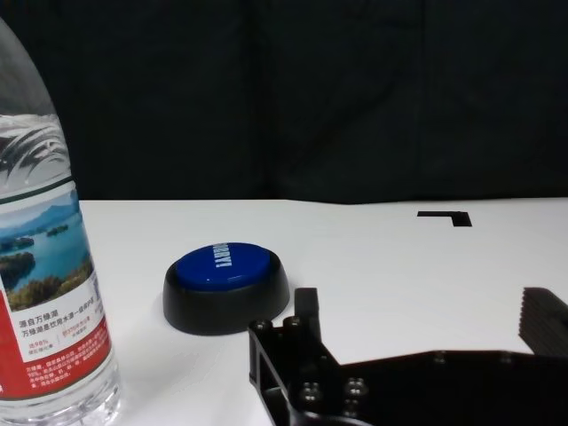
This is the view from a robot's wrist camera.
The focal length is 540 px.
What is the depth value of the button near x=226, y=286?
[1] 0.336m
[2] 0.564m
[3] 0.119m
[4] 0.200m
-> 1
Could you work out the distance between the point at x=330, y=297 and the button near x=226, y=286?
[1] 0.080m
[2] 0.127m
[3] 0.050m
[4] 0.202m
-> 1
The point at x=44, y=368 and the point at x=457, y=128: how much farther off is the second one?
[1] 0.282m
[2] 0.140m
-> 1
